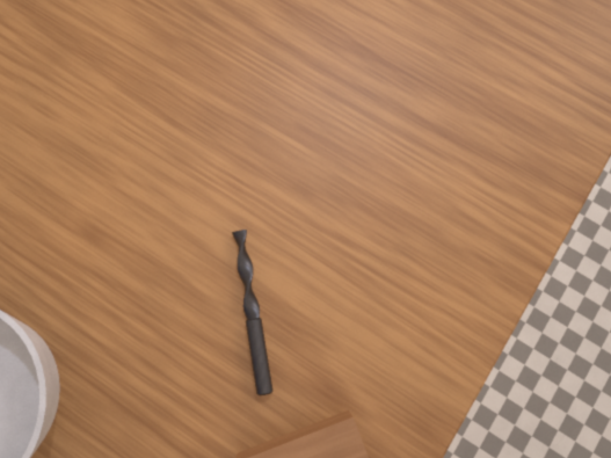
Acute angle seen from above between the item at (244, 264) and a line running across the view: 80 degrees
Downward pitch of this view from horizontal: 80 degrees
